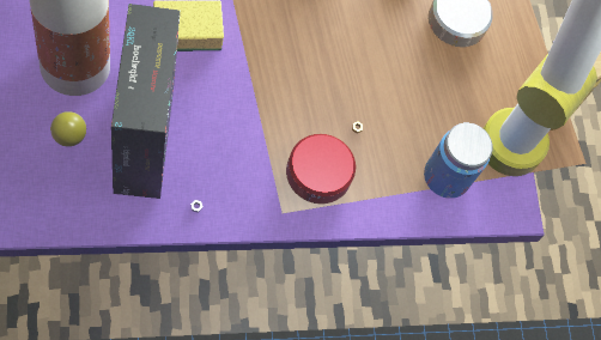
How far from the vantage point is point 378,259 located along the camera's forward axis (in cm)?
213.9

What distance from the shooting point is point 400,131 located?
1416 mm

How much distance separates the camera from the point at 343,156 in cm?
135.0

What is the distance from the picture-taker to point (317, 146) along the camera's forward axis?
1.350 meters

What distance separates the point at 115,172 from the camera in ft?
4.141

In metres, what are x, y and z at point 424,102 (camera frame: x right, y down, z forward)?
(0.166, -0.091, 1.438)

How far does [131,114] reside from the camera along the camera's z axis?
3.791ft

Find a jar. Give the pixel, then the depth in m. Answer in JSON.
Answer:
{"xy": [457, 161], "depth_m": 1.292}

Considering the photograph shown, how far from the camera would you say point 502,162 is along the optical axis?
4.542ft

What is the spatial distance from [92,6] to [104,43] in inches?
4.21

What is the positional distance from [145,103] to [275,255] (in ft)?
3.229

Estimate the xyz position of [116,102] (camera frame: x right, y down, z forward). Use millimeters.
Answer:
(-196, -72, 1158)

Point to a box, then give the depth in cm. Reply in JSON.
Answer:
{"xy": [144, 101], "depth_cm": 116.4}

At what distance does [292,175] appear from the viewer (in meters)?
1.333

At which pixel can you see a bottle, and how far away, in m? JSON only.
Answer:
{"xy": [70, 5], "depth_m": 1.170}

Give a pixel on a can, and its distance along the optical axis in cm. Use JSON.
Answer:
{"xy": [321, 169], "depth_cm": 133.9}
